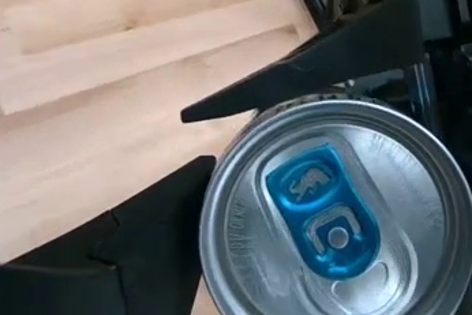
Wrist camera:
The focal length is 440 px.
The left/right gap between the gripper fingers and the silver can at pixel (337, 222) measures 0.3 centimetres left.
